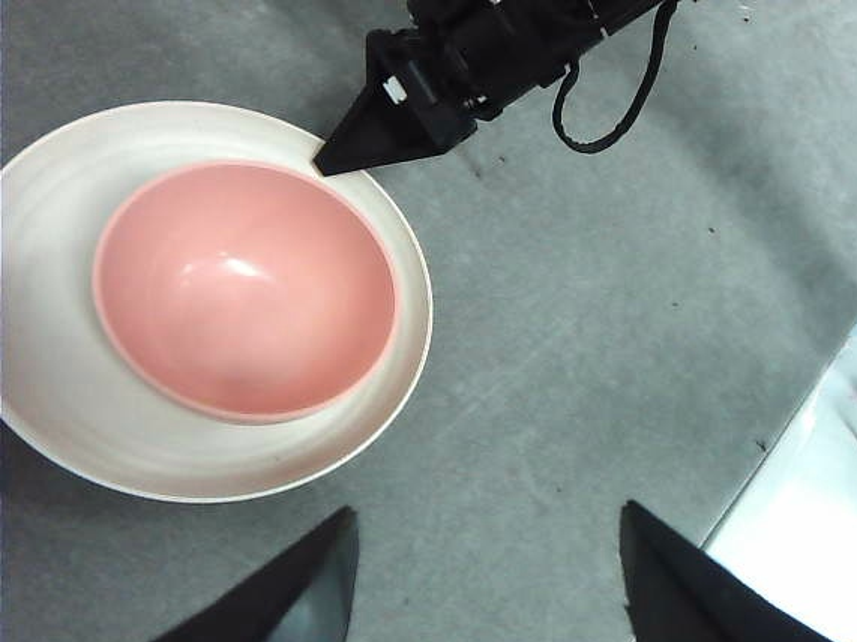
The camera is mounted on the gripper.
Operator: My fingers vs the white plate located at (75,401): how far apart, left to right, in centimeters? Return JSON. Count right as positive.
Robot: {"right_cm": -16.2}
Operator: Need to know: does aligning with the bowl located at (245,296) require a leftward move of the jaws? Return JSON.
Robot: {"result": true}
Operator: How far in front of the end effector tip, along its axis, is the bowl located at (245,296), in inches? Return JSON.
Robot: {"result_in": 8.3}
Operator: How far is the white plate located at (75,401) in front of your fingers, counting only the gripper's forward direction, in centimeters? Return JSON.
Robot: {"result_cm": 13.9}
